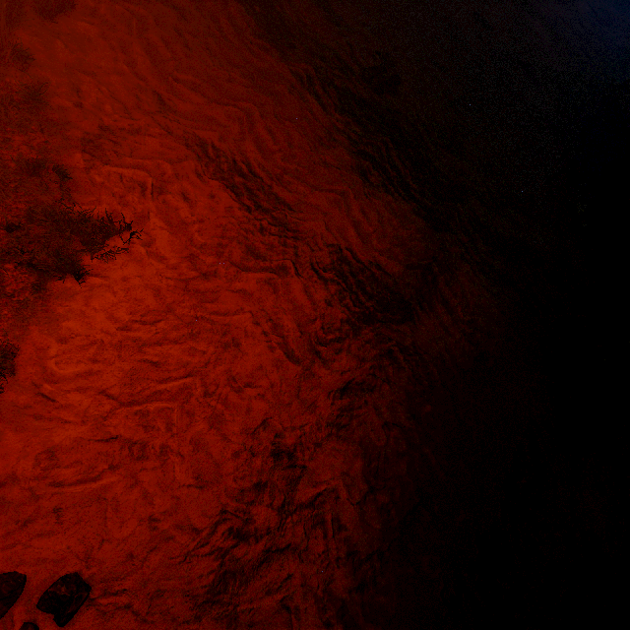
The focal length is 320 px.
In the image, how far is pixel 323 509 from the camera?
2389 millimetres

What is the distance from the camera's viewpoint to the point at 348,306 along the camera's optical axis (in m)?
3.19

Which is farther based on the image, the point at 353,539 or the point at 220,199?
the point at 220,199

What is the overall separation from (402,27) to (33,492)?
27.7ft

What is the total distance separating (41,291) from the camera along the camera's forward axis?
83.1 inches

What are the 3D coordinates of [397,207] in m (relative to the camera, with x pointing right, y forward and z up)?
(1.06, 4.07, 1.39)

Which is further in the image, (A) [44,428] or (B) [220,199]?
(B) [220,199]

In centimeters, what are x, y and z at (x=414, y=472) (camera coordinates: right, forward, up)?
(91, 287, -144)

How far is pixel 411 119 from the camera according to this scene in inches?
197

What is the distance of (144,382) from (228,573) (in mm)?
1373

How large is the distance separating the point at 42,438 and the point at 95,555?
2.44 feet

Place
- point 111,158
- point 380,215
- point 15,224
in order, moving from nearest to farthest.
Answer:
point 15,224 < point 111,158 < point 380,215

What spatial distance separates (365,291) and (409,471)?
177 centimetres

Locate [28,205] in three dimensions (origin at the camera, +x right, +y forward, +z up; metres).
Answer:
(-2.07, 2.27, 0.79)

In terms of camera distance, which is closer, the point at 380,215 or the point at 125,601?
the point at 125,601

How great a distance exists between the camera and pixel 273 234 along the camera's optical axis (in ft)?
10.1

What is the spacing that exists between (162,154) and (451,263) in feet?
11.6

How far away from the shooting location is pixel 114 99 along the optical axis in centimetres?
286

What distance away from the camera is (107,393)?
209 cm

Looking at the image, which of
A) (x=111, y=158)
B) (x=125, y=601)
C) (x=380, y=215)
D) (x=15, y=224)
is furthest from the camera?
(x=380, y=215)

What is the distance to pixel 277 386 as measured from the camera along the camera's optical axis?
260cm

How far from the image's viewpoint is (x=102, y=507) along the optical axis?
1.90 m

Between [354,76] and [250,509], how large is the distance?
18.6ft
